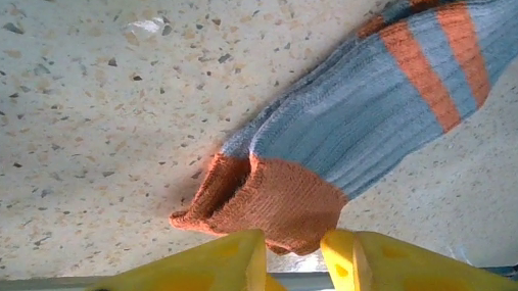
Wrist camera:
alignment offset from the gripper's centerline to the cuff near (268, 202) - 17 millimetres to the left and 37 millimetres down.
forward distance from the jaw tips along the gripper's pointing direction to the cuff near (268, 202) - 59 millimetres.
